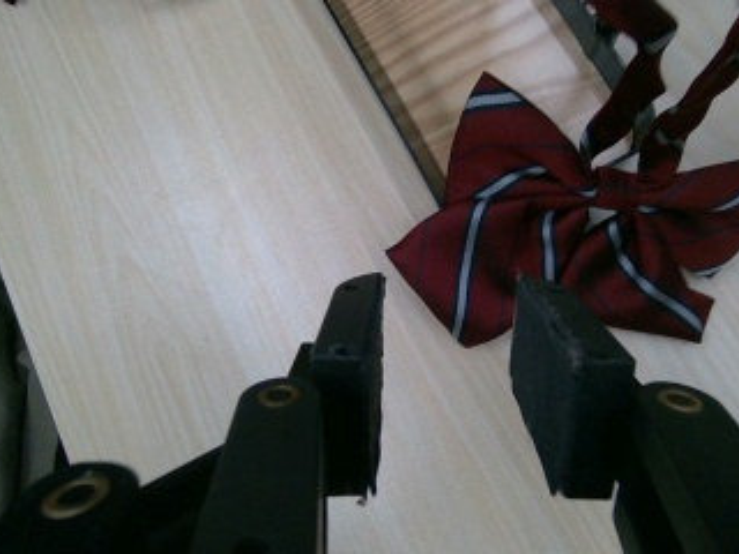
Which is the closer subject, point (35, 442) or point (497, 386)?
point (497, 386)

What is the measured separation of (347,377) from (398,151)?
0.199 meters

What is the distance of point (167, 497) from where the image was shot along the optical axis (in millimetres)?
62

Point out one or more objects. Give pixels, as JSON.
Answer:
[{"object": "striped bow tie", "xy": [592, 231]}]

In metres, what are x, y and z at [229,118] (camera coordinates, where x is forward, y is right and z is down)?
(0.274, -0.075, -0.085)

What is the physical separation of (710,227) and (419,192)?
0.420ft

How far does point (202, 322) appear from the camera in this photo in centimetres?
26.4

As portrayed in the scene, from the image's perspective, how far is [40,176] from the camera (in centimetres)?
29.2

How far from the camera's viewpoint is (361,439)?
0.073 meters

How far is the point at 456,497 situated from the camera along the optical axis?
232 millimetres

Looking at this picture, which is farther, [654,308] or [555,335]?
[654,308]

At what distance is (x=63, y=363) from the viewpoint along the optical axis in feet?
0.909

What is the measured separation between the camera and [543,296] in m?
0.086

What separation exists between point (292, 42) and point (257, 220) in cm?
9.8

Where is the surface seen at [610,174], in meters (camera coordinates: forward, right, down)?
(0.190, 0.094, -0.040)

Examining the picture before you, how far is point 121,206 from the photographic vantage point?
0.920ft

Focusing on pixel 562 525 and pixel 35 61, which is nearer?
pixel 562 525

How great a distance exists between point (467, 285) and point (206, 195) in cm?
14.7
